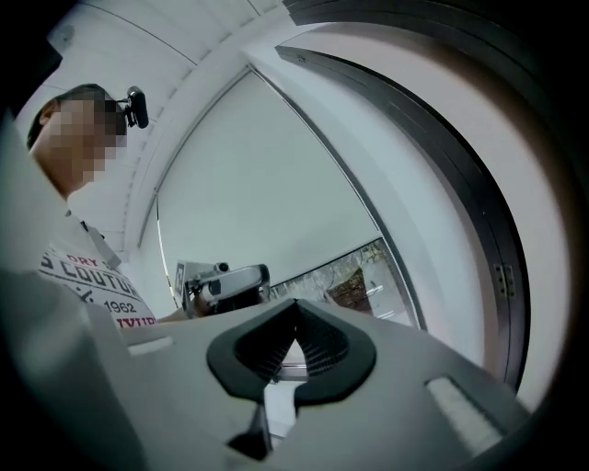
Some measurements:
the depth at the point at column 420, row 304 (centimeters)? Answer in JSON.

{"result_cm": 36.4}

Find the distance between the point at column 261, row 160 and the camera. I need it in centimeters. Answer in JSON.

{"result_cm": 58.7}

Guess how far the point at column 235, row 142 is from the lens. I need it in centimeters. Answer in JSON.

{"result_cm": 65.8}

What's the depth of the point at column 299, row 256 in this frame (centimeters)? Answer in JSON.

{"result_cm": 52.6}

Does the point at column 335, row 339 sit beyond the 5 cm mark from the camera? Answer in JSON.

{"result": true}

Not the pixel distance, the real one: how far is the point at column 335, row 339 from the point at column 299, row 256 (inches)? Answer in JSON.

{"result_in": 18.3}

